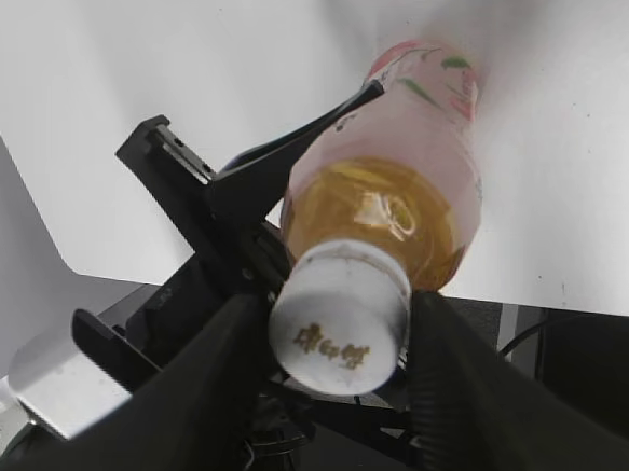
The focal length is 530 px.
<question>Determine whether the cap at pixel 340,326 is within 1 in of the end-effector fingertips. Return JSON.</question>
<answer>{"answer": true}</answer>
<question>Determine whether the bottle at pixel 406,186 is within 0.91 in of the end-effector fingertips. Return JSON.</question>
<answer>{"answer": false}</answer>
